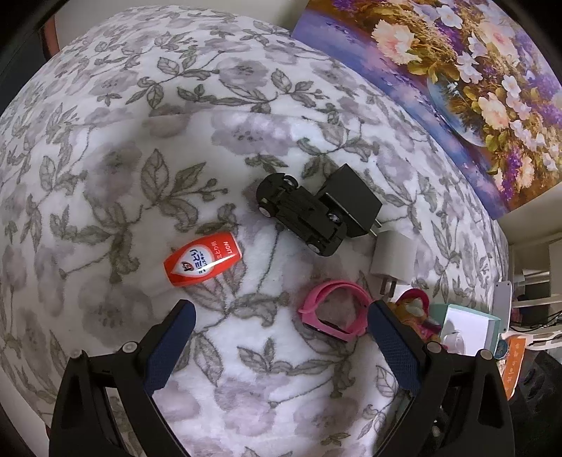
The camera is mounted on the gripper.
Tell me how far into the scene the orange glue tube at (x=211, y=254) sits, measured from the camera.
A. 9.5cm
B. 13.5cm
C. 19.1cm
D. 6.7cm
B. 13.5cm
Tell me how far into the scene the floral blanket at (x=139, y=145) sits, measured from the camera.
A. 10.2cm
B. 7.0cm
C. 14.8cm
C. 14.8cm
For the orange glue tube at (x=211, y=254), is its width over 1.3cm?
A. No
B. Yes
B. Yes
